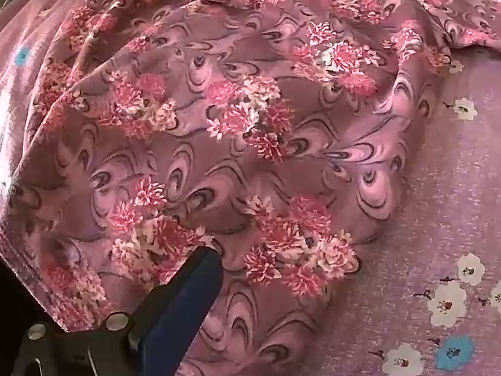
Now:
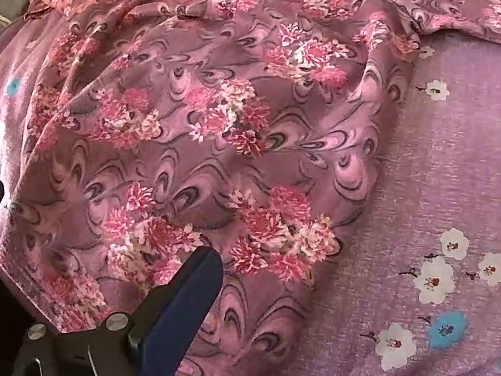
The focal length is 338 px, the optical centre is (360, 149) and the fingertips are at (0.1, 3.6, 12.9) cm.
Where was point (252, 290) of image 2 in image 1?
[263, 301]
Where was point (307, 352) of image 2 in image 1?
[314, 365]
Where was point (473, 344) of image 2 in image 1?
[479, 368]
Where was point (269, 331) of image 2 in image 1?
[279, 344]
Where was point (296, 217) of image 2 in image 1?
[315, 230]
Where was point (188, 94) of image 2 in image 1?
[208, 87]
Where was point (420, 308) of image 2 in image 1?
[431, 330]
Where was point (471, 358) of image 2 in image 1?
out of view
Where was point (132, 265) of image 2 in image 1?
[137, 263]
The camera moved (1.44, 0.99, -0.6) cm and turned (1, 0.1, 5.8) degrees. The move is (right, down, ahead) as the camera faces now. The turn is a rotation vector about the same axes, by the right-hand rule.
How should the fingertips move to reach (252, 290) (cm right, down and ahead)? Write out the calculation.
Match in image 1: (263, 301)
Lens distortion: too large to triangulate
Depth by eye ≈ 14.7 cm
Right of the camera ≈ -5.2 cm
Down from the camera ≈ 6.8 cm
Offset = (right, down, depth) - fingertips = (-5.2, 6.8, 14.7) - (0.1, 3.6, 12.9) = (-5.3, 3.2, 1.8) cm
Would the fingertips close on that exact spot? no
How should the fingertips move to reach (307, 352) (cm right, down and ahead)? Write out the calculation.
Match in image 1: (314, 365)
Lens distortion: too large to triangulate
Depth by eye ≈ 14.7 cm
Right of the camera ≈ -2.7 cm
Down from the camera ≈ 10.2 cm
Offset = (right, down, depth) - fingertips = (-2.7, 10.2, 14.7) - (0.1, 3.6, 12.9) = (-2.8, 6.6, 1.8) cm
Would the fingertips close on that exact spot? no
